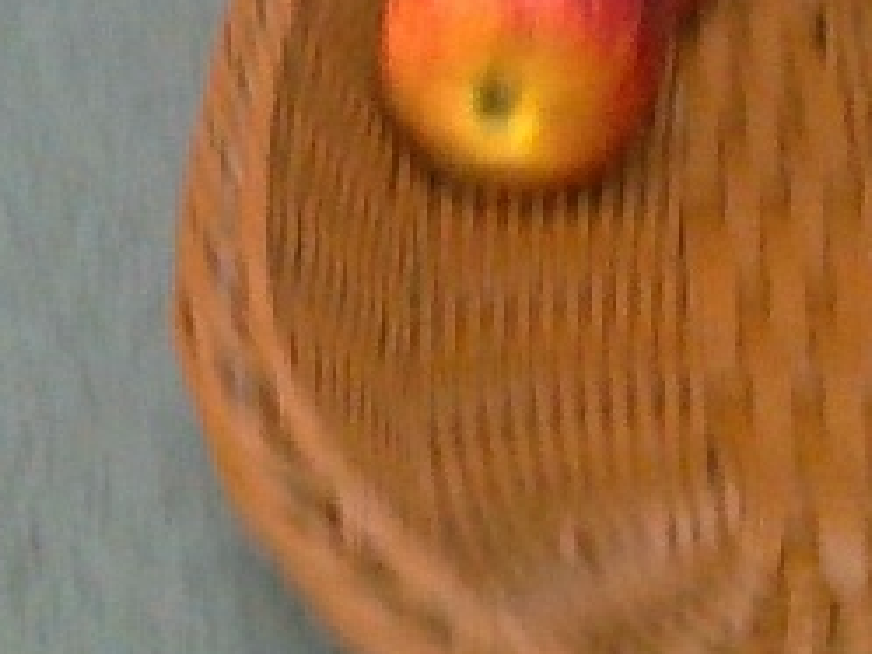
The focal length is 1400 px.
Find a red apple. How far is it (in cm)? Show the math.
Position in the image: (523, 5)
Edges: (382, 6), (665, 53)
Apparent span = √((665 − 382)² + (53 − 6)²) = 287 px
Actual span ≈ 6.1 cm
Distance from the camera = focal length × actual span ÷ apparent span = 1400 × 6.1 ÷ 287 = 29.8 cm
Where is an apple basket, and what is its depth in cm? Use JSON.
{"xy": [726, 477], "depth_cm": 26.6}
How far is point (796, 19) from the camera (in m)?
0.38
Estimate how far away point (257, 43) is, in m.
0.28
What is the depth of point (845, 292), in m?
0.30
